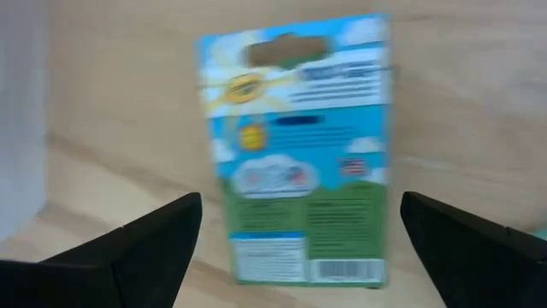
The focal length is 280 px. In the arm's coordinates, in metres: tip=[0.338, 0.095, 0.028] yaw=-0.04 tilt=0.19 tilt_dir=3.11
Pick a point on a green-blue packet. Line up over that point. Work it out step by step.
Green-blue packet: pixel (295, 154)
Spot straight below the gripper: (302, 196)
Error right in the picture ≈ -0.004 m
Error up in the picture ≈ 0.018 m
Picture right, in the arm's axes = (cos(yaw), sin(yaw)) = (cos(-0.04), sin(-0.04)) = (0.999, -0.040)
Picture up, in the arm's axes = (-sin(yaw), cos(yaw)) = (0.040, 0.999)
Move = error right × picture right + error up × picture up = -0.004 × (0.999, -0.040) + 0.018 × (0.040, 0.999) = (-0.003, 0.018) m
Goal = tip + move = (0.338, 0.095) + (-0.003, 0.018) = (0.335, 0.113) m
Distance to move = √((-0.003)² + 0.018²) = 0.018 m
Lined up to begin with (within 0.02 m)? 0.018 < 0.02, so yes
